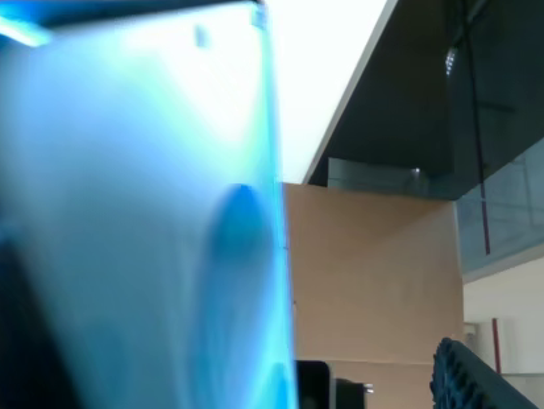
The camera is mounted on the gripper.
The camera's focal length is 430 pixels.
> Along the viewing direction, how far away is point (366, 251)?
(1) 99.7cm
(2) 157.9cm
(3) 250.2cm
(1) 99.7cm
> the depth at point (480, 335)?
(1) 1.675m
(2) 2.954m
(2) 2.954m
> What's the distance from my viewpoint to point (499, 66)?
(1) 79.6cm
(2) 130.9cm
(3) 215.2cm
(3) 215.2cm
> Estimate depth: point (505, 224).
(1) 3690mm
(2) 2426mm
(2) 2426mm
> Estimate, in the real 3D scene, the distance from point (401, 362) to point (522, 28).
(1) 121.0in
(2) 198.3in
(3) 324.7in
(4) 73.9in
(4) 73.9in
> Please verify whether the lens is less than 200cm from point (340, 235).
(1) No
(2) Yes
(2) Yes
